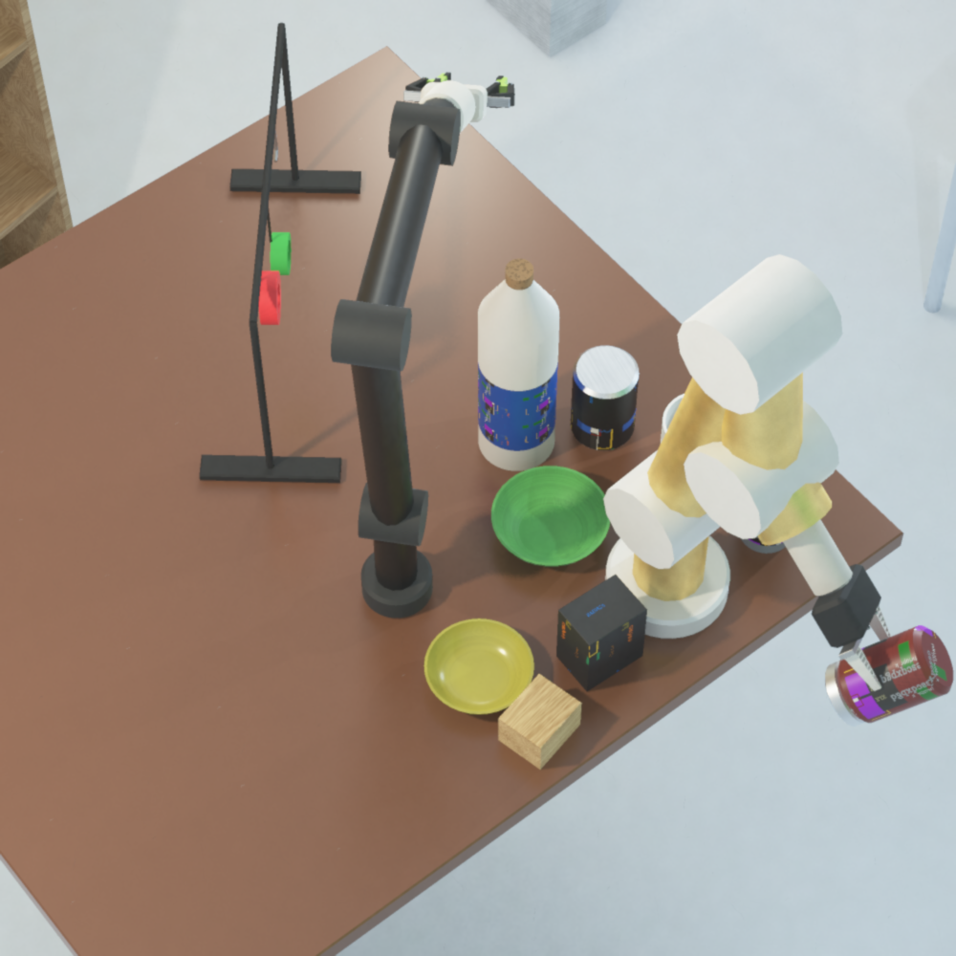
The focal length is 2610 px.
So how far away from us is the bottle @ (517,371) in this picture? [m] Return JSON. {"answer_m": 2.81}
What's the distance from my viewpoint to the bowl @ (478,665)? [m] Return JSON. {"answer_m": 2.82}
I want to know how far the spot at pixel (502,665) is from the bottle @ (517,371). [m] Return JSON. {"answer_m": 0.32}
